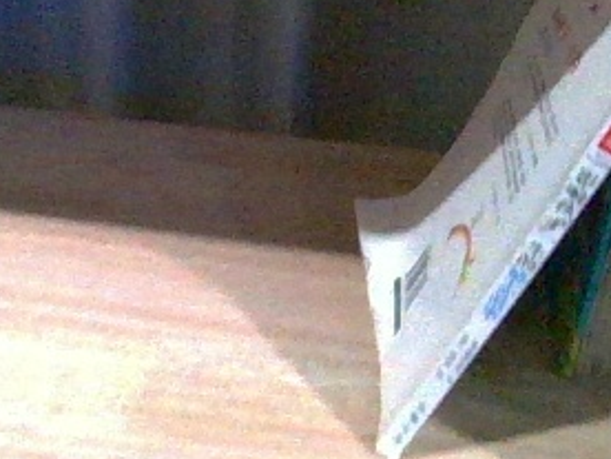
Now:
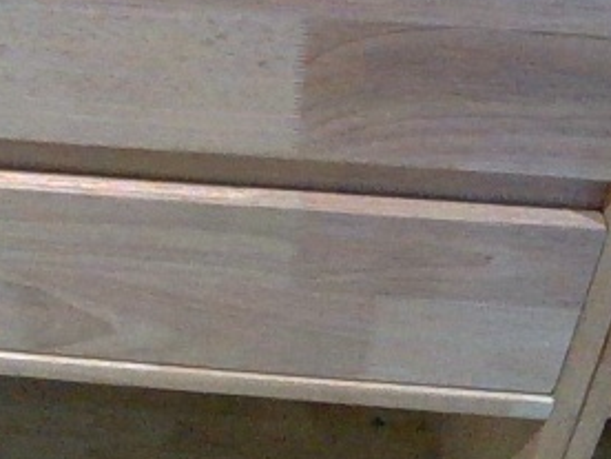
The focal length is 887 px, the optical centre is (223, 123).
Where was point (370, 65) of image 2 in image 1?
out of view
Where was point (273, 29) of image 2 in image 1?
out of view
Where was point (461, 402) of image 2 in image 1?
out of view
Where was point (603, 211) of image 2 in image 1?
out of view
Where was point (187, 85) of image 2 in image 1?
out of view
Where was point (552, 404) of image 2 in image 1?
out of view
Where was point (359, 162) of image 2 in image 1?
out of view
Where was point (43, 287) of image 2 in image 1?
out of view
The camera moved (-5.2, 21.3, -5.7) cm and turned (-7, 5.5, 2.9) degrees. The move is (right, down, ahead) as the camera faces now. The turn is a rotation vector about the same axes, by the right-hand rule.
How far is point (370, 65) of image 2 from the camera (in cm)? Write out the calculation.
Match in image 1: out of view, so can't triangulate
Depth ≈ 42.4 cm
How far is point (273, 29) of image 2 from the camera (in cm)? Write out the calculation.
Match in image 1: out of view, so can't triangulate
Depth ≈ 41.8 cm
